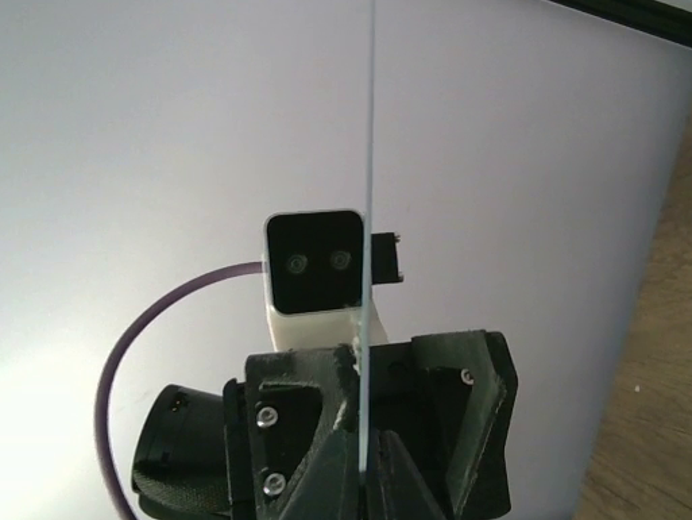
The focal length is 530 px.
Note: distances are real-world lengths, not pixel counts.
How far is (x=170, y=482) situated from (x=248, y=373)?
0.351ft

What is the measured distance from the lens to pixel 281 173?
2.308 ft

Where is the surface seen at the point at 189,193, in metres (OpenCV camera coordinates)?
(-0.207, -0.087, 0.700)

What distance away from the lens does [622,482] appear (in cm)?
55.9

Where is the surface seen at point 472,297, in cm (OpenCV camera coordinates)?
(17.1, 5.1, 70.6)

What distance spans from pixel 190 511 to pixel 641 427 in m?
0.498

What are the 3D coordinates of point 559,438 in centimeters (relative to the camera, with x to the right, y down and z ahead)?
(29.0, 24.2, 70.1)

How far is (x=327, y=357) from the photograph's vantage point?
0.429 feet

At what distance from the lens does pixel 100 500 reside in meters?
0.691

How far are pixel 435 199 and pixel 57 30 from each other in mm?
550

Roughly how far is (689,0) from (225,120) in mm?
630

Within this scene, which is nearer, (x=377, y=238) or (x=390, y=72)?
(x=377, y=238)

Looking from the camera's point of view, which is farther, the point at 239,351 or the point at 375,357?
the point at 239,351

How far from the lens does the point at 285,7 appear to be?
0.711 meters

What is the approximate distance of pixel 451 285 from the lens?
70.6 centimetres

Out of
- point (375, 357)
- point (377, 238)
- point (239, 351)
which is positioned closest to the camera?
point (375, 357)

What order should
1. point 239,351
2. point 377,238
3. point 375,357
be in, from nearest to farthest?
point 375,357, point 377,238, point 239,351

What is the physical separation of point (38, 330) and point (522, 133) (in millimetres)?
699

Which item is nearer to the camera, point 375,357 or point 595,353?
point 375,357

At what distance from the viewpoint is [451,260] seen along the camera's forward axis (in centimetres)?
70.7

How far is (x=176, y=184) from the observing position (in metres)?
0.701

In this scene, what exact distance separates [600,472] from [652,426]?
0.099 metres

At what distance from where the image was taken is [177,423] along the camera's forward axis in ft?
0.842
